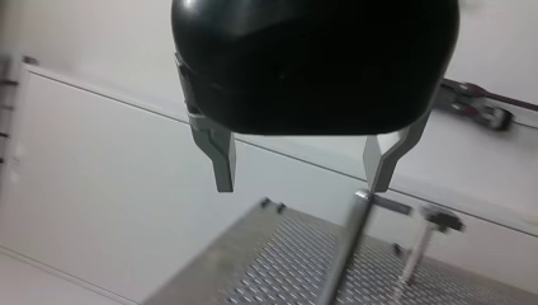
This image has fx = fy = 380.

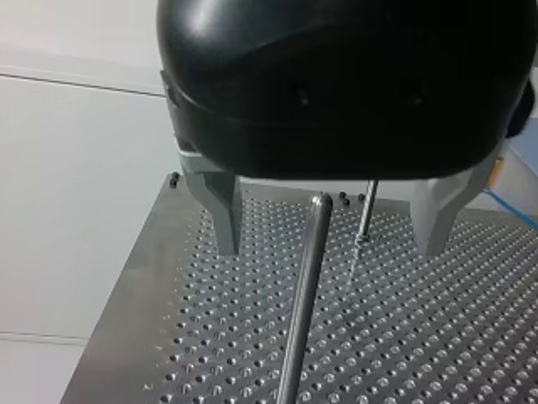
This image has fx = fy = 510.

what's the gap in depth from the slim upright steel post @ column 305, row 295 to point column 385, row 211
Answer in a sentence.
In this image, point column 385, row 211 is behind the slim upright steel post @ column 305, row 295 by roughly 0.45 m.
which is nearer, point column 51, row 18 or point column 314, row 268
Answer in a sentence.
Between point column 51, row 18 and point column 314, row 268, the one more in the foreground is point column 314, row 268.
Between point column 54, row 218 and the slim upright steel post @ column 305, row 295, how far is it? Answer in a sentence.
A straight line from the slim upright steel post @ column 305, row 295 to point column 54, row 218 would be 1.10 m long.
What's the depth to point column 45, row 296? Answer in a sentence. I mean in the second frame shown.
Seen from the camera, point column 45, row 296 lies at a depth of 1.32 m.
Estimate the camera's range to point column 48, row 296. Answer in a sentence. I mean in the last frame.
The depth at point column 48, row 296 is 1.32 m.
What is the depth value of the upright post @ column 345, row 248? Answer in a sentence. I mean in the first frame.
The distance from the camera to the upright post @ column 345, row 248 is 0.21 m.
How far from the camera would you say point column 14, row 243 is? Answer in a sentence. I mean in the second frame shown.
In camera coordinates, point column 14, row 243 has a depth of 1.26 m.
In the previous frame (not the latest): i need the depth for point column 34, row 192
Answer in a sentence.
Point column 34, row 192 appears at a camera distance of 1.38 m.
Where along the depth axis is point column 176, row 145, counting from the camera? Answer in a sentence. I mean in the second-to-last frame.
The depth at point column 176, row 145 is 1.23 m.
